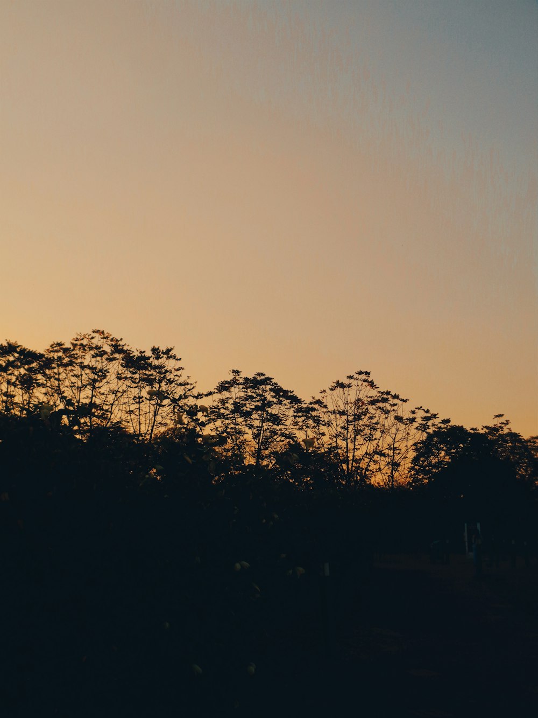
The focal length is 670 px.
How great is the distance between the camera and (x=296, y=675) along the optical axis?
391 inches

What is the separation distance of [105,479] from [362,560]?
13403mm

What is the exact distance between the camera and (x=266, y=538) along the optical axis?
6707 millimetres

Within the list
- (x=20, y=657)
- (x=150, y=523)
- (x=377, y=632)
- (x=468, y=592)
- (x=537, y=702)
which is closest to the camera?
(x=20, y=657)

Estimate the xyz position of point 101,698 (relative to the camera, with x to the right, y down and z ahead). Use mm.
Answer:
(-1259, 2558, 5035)

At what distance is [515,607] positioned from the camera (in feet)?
58.9

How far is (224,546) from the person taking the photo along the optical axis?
607cm

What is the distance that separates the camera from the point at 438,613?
54.1 ft

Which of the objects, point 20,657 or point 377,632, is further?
point 377,632

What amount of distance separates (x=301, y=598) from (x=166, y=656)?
1029 centimetres

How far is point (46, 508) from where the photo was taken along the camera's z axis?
4.97m

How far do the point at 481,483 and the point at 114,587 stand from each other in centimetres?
5300

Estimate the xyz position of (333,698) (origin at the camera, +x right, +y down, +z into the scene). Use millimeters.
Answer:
(837, 4375, 8625)

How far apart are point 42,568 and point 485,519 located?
52233mm

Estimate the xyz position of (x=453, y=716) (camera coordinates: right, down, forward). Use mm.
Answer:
(2112, 4083, 7637)

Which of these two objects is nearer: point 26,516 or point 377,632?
point 26,516

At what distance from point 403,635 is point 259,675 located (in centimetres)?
469

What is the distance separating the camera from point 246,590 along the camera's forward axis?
604 centimetres

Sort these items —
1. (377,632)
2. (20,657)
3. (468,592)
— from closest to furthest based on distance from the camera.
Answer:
(20,657) → (377,632) → (468,592)

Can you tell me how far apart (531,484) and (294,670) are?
54.5m

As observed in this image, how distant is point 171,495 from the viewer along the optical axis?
586 centimetres

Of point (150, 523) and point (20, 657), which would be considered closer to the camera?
point (20, 657)

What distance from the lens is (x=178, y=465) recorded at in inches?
260
